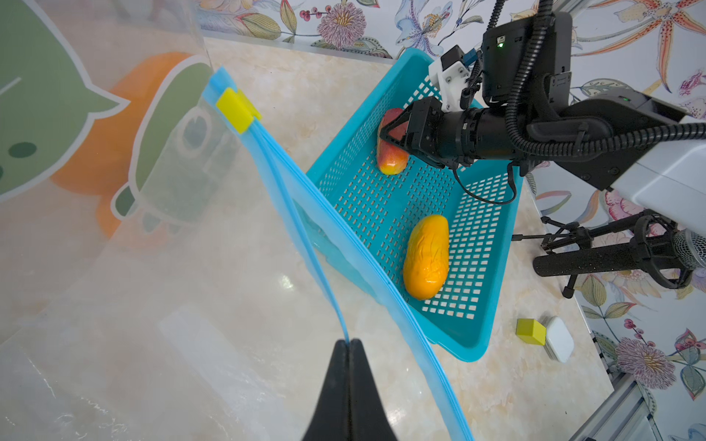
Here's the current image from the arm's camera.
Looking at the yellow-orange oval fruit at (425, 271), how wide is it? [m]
It's about 0.058 meters across.
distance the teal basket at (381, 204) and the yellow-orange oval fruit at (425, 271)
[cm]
About 11.8 centimeters, straight-line.
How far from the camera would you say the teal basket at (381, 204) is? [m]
I'd say 0.394 meters.
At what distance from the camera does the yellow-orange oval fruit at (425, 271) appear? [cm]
It's 33.3 centimeters away.
